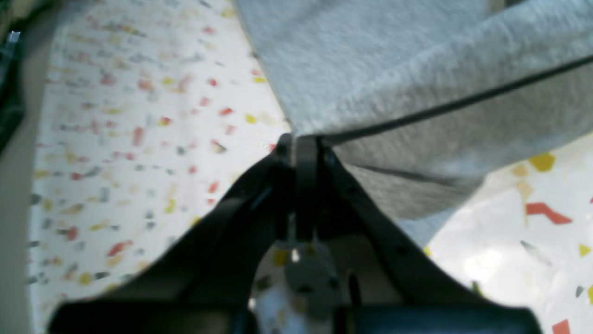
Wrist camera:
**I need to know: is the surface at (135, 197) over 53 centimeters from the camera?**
No

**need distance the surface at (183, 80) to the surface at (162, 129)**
5.3 centimeters

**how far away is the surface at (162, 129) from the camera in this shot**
Roughly 23.5 centimeters.

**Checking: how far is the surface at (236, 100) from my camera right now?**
Close to 21.1 centimeters.

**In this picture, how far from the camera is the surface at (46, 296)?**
That's 23.0 centimeters.

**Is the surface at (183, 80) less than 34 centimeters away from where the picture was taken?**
Yes

